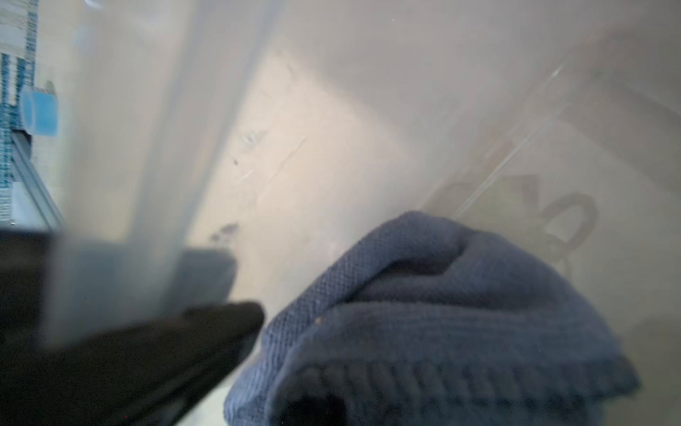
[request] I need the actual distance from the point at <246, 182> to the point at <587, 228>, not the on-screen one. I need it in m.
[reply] They're about 0.165 m apart.
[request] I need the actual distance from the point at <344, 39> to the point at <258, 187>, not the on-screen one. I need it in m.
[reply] They're about 0.091 m apart.
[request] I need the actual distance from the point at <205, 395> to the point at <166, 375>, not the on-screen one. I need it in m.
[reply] They're about 0.033 m apart.
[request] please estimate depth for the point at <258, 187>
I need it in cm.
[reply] Approximately 15.1 cm.
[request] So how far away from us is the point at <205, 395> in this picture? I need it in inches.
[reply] Roughly 3.2 in.
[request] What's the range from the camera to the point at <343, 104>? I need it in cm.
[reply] Close to 12.3 cm.
